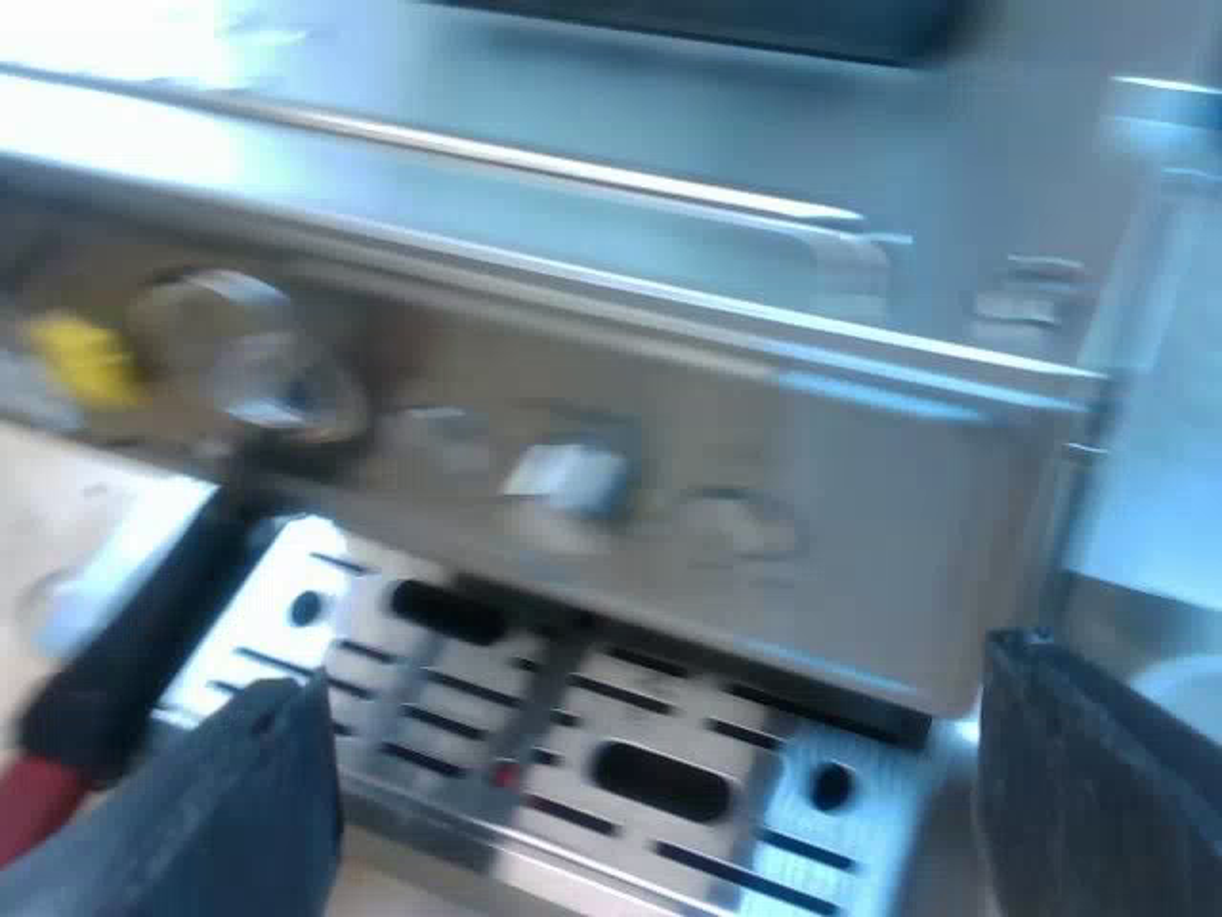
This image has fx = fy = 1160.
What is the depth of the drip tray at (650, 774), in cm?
44.7
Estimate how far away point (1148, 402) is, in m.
0.452
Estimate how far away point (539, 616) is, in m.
0.460
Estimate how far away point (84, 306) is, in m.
0.253
